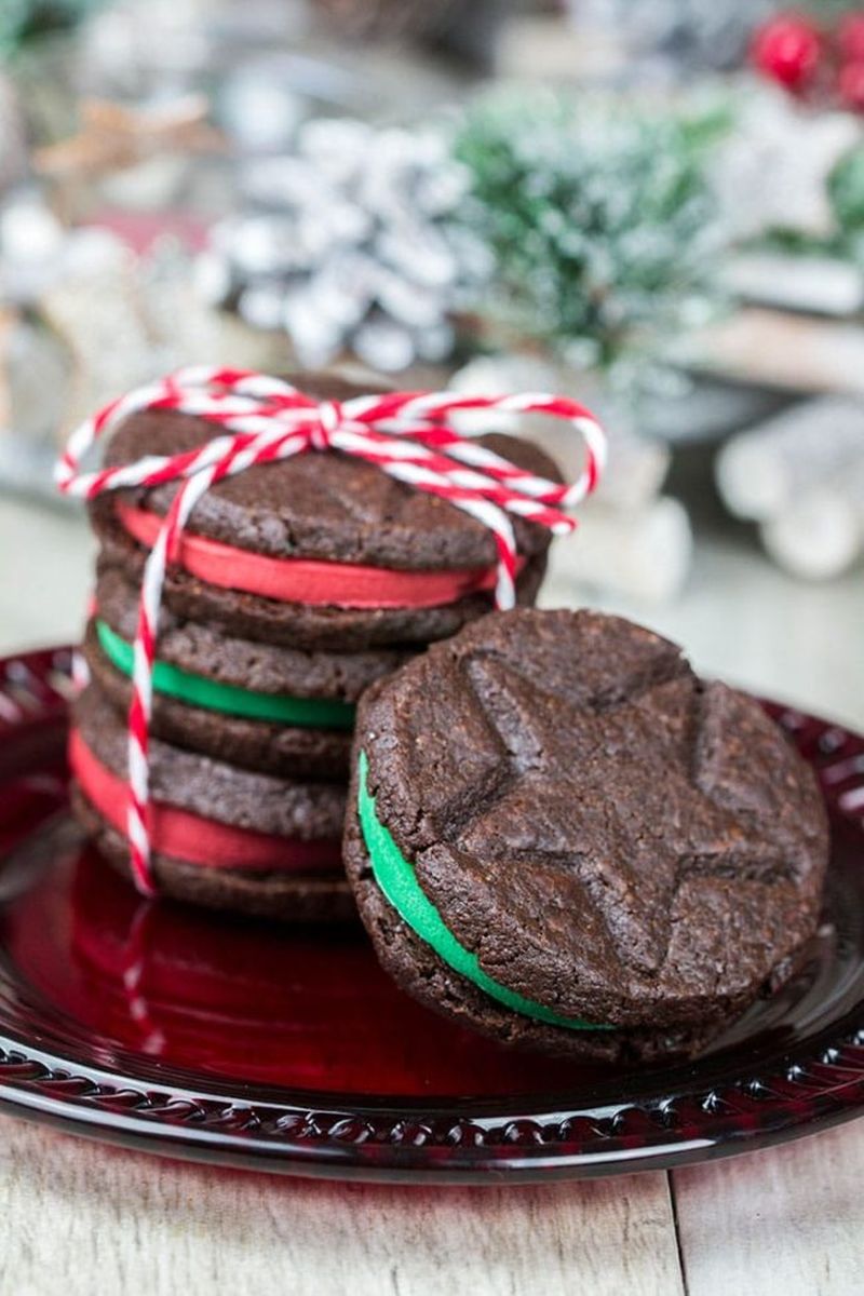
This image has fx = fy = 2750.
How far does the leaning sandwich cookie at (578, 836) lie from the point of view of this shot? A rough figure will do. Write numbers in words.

three hundred twenty-five millimetres

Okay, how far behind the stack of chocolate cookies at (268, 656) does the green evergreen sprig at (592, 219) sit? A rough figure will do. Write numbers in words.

one hundred sixty-two millimetres

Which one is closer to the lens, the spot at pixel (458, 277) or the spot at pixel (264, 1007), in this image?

the spot at pixel (264, 1007)

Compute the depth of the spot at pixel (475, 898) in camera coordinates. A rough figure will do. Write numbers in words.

three hundred fourteen millimetres

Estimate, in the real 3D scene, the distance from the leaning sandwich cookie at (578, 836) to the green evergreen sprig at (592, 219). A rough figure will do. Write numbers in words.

two hundred seventeen millimetres

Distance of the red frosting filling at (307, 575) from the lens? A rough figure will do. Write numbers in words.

three hundred forty-eight millimetres

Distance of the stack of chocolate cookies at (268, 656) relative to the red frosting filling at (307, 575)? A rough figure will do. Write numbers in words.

thirteen millimetres

